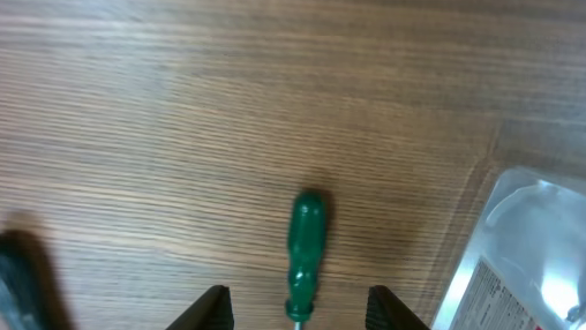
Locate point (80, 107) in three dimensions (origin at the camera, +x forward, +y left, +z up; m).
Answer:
(0.187, 0.105, 0.028)

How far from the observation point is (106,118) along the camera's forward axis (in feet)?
0.617

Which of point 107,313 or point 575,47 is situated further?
point 107,313

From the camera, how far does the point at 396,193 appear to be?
0.199m

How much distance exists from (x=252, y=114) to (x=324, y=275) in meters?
0.099

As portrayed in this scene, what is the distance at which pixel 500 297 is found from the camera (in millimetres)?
187

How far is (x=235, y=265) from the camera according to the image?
0.692ft

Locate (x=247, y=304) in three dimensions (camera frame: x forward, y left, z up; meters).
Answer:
(0.218, 0.026, -0.081)

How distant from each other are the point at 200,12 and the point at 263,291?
15.2 cm

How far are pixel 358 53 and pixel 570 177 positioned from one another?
0.134m

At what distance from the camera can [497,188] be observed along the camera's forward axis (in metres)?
0.198

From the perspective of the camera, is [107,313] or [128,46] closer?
[128,46]

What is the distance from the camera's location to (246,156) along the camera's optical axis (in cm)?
19.4

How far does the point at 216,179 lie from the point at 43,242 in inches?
4.06

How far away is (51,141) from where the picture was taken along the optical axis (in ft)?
0.628

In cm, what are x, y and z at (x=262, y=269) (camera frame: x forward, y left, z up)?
(21.2, 1.7, -5.9)

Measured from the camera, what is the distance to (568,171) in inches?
7.70

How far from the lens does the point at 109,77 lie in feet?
0.600

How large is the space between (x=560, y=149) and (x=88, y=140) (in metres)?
0.245

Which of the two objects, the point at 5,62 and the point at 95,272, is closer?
the point at 5,62

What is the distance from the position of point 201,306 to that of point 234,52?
0.132 metres
